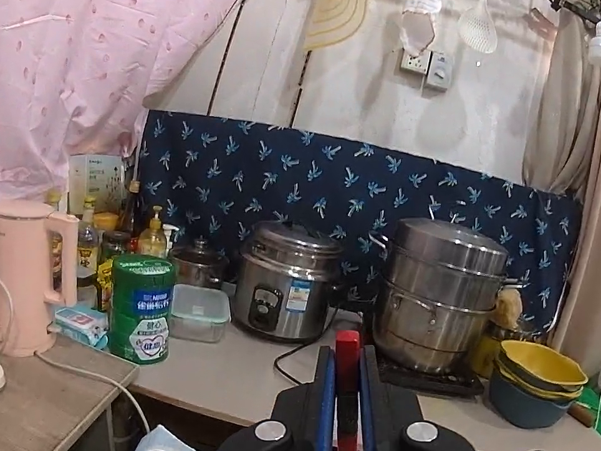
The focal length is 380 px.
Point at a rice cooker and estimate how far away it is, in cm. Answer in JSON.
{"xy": [287, 281], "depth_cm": 85.5}
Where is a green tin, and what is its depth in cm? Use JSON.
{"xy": [141, 307], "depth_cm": 60.2}
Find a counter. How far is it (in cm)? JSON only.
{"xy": [221, 382], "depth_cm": 67.1}
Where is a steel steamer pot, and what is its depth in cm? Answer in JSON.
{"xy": [439, 287], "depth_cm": 78.0}
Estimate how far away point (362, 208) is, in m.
1.113
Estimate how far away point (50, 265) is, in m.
0.492
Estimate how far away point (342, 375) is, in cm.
11.7
